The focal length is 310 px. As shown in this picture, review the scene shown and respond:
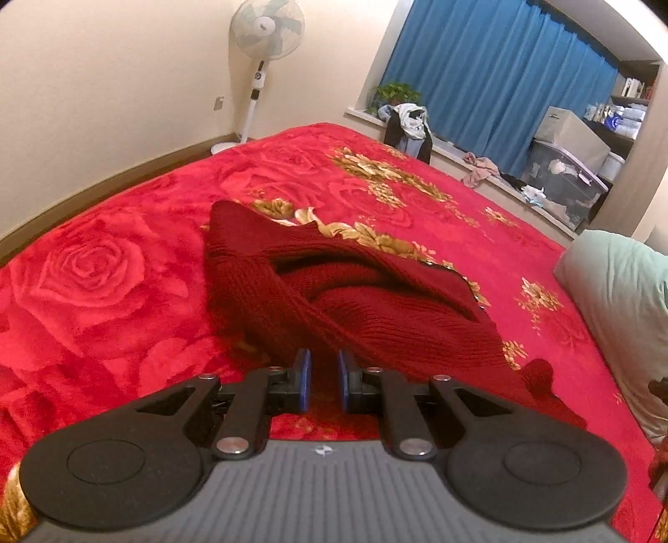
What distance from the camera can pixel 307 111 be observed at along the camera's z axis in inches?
71.03

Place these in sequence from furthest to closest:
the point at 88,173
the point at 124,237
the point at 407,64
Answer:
the point at 407,64 > the point at 88,173 > the point at 124,237

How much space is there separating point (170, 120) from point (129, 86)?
0.404 m

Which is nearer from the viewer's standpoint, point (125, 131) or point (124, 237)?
point (124, 237)

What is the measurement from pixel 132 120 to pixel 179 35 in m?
0.491

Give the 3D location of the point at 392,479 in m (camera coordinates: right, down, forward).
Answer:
(0.013, 0.038, 0.050)

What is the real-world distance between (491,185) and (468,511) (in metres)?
2.121

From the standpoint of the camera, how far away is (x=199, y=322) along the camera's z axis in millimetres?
314

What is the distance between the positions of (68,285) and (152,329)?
130 millimetres

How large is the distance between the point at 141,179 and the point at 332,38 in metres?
1.384

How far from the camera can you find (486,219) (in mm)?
1058

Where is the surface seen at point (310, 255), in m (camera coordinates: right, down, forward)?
(-0.016, -0.026, 0.324)

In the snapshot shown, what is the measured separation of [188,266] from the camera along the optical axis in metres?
0.369

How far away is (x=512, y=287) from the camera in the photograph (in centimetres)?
68.6

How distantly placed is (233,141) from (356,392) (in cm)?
223.9

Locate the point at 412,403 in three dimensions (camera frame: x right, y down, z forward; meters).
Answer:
(0.024, 0.034, 0.079)

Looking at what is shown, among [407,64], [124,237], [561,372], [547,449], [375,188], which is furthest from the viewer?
[407,64]

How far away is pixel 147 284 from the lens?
321 mm

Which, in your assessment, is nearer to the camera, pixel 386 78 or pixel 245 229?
pixel 245 229

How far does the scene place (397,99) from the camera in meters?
1.830

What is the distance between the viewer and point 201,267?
14.79 inches

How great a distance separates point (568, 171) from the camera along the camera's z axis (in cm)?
152.9

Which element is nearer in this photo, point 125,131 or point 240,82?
point 125,131
